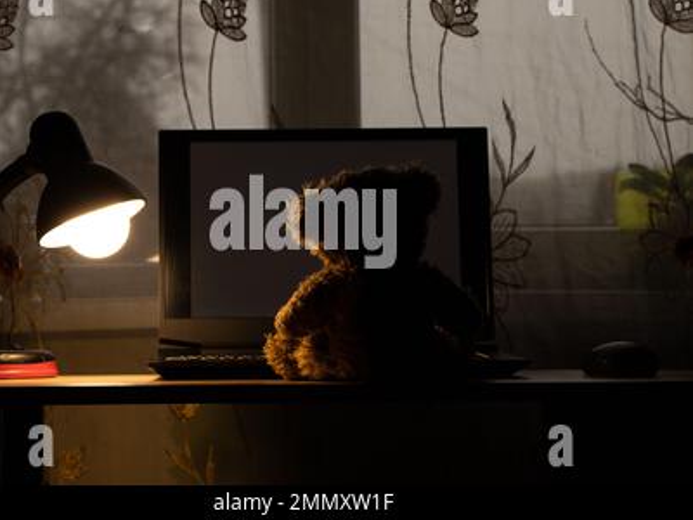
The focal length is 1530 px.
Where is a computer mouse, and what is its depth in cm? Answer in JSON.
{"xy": [622, 361], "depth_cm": 177.0}
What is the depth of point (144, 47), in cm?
210.2
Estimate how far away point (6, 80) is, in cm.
208.8
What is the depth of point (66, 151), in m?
1.80
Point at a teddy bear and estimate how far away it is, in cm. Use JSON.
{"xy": [376, 299], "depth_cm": 168.5}
